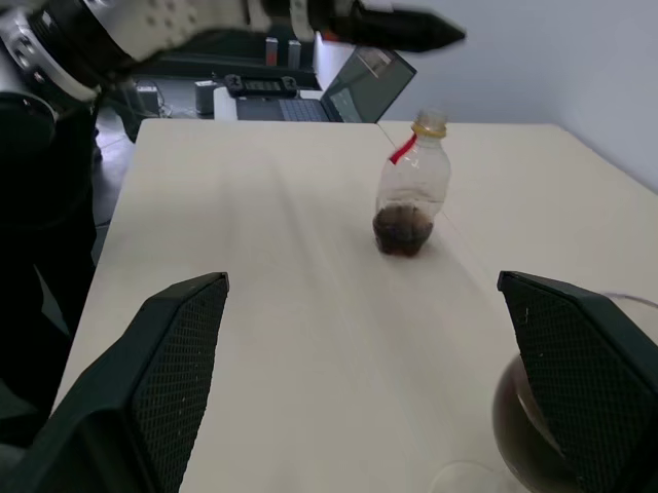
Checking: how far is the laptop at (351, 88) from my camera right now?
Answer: 1011 millimetres
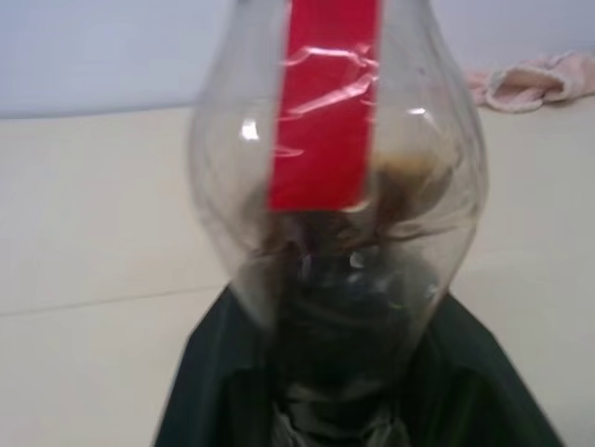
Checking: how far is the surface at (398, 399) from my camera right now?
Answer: 69 millimetres
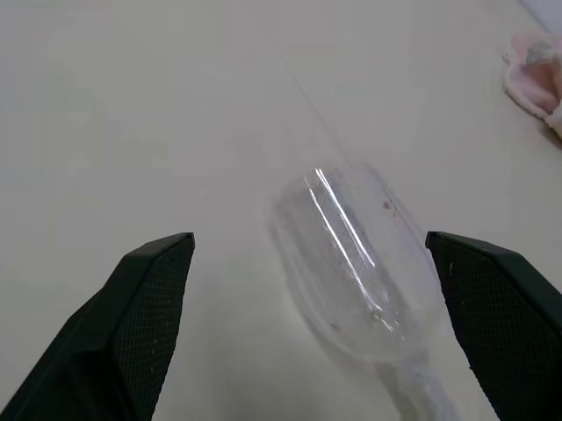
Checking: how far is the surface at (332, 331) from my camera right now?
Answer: 192 millimetres
